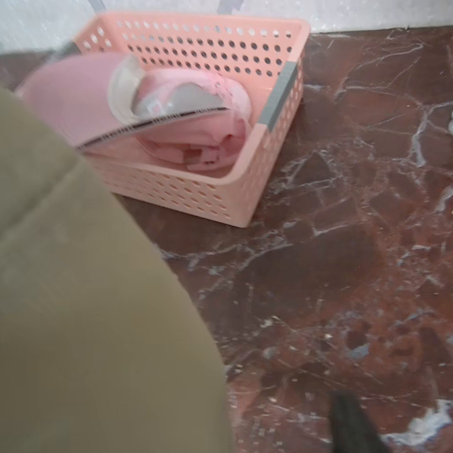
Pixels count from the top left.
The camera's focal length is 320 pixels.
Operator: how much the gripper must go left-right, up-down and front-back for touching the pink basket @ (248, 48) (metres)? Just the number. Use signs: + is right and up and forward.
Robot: -0.031, 0.092, 0.365
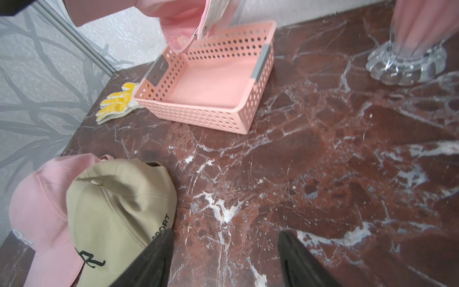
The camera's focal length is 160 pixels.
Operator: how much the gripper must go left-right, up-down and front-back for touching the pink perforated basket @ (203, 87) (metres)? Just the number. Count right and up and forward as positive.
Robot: -0.060, 0.024, 0.386
